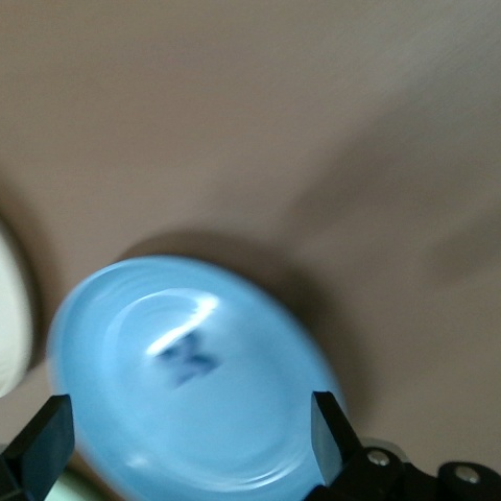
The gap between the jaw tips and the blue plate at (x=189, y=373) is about 4 inches.
